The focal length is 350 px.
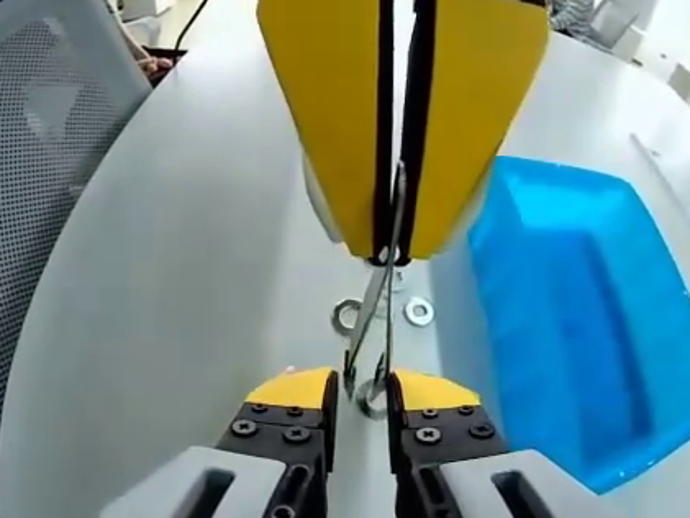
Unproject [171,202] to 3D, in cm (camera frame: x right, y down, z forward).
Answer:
(-10.9, -3.2, 19.6)

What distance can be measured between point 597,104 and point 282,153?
44.3 cm

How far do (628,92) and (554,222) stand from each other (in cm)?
53.4

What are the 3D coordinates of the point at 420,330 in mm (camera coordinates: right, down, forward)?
(37, 36, 166)

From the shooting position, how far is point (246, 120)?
0.247 meters

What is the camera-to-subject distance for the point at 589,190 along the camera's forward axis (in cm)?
17.7

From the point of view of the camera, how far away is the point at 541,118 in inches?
11.80

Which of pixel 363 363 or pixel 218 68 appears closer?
pixel 363 363

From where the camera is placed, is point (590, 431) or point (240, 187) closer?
point (590, 431)

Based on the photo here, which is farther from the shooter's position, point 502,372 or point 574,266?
point 574,266

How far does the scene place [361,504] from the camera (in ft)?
0.387

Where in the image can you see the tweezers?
(374, 300)

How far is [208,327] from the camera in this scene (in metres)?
0.156

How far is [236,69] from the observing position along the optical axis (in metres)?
0.295

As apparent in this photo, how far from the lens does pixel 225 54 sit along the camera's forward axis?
0.313 m

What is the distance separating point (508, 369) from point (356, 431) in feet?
0.240

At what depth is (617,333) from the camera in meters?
0.164

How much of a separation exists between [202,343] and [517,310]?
0.144 metres
